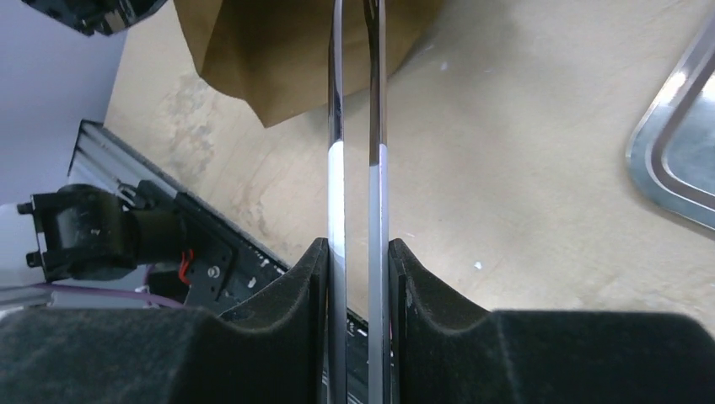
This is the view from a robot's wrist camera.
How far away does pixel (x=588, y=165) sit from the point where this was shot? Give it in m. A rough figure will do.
0.25 m
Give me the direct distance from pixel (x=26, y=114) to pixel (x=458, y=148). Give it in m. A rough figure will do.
0.60 m
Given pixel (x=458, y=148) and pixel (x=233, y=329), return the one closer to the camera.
pixel (x=233, y=329)
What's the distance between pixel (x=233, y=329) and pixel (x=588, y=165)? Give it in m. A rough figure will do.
0.27 m
